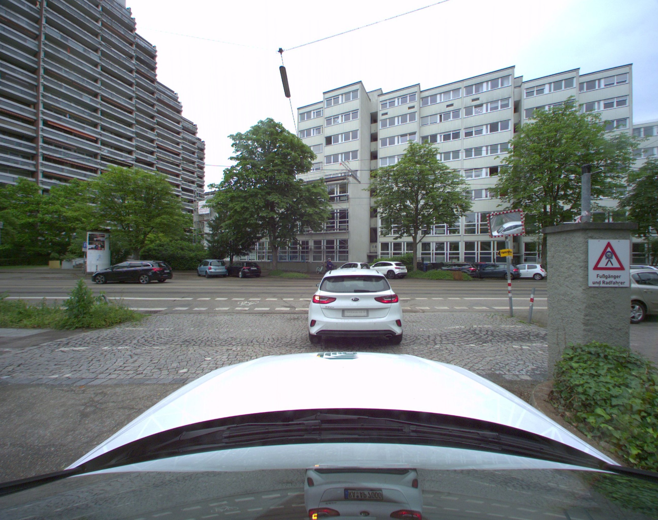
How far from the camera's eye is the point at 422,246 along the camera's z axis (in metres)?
37.3

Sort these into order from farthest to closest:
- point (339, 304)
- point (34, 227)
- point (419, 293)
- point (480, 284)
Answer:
1. point (34, 227)
2. point (480, 284)
3. point (419, 293)
4. point (339, 304)

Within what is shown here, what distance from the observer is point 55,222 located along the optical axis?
34.1 metres

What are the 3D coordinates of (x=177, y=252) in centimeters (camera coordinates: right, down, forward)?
(-1756, -66, 2770)

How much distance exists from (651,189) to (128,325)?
40072mm

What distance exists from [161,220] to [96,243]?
640cm

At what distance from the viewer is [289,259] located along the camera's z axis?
33.9 metres

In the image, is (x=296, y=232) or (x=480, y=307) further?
(x=296, y=232)

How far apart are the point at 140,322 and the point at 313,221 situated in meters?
19.0

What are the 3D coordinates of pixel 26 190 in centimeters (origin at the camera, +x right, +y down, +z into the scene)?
(-4073, -895, 3261)

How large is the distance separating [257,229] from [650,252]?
154 feet

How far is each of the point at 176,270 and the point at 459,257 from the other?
105 feet

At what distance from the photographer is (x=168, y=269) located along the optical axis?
16.0 meters

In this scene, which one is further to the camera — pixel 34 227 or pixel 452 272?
pixel 34 227

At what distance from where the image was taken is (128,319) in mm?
6675

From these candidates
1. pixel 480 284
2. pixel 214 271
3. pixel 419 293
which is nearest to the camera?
pixel 419 293

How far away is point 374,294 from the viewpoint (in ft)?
14.2

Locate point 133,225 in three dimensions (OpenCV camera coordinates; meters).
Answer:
(-18.30, -2.95, 22.56)

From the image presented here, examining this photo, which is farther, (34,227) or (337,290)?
(34,227)

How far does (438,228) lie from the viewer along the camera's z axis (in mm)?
34049

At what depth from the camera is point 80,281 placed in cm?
606

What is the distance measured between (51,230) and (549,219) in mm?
59739

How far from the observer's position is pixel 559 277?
3.04 meters
